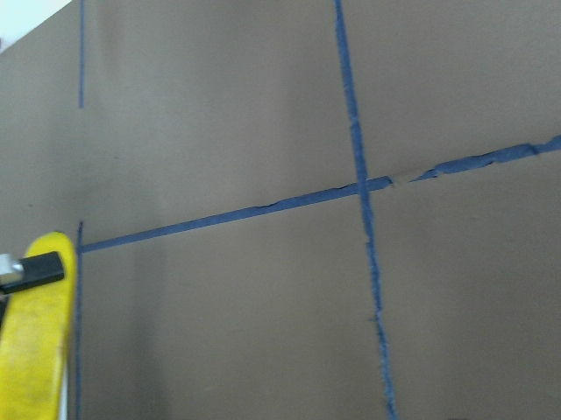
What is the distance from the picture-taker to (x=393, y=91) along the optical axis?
34.4cm

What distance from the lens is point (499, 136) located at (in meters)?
0.298

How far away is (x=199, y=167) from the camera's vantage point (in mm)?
449

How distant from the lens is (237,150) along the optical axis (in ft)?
1.390

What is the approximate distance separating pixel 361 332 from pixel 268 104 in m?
0.235

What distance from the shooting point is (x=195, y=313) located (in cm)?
42.8

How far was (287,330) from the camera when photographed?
0.369 meters

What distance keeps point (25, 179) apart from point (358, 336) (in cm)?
57.8

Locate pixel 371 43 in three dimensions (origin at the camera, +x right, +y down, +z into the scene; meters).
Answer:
(0.080, -0.147, 0.360)

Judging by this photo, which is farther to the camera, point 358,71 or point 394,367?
point 358,71

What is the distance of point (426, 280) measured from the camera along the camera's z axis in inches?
12.32

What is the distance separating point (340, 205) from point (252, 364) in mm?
173

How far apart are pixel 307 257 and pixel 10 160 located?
577 mm

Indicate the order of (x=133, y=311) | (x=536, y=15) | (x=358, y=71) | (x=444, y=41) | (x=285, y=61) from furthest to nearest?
(x=133, y=311), (x=285, y=61), (x=358, y=71), (x=444, y=41), (x=536, y=15)

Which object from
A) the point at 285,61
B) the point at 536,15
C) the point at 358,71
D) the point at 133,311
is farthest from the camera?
the point at 133,311

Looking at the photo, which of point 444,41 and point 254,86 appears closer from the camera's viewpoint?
point 444,41

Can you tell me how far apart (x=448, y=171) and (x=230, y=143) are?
22.2 centimetres

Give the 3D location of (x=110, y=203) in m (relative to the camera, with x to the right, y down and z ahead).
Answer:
(-0.220, -0.007, 0.522)

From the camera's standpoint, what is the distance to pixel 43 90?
644 mm

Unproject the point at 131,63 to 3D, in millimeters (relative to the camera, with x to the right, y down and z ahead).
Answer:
(-197, -192, 533)

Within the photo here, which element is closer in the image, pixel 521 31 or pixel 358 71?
pixel 521 31

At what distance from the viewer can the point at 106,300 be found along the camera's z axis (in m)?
0.503

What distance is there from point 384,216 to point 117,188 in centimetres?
34.9
